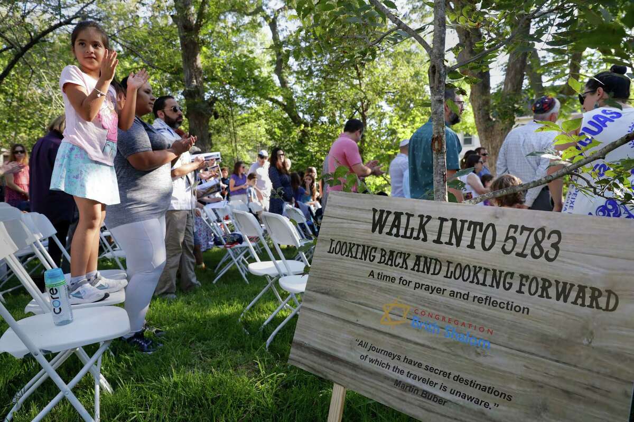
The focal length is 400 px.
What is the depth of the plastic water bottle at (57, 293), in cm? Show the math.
Edge pixels: (52, 268), (65, 325)
Physical size: about 28.3 cm
Apparent size = sqrt((65 - 52)^2 + (325 - 268)^2) = 58 px
Distance = focal length * physical size / apparent size = 400 * 28.3 / 58 = 195.2 cm
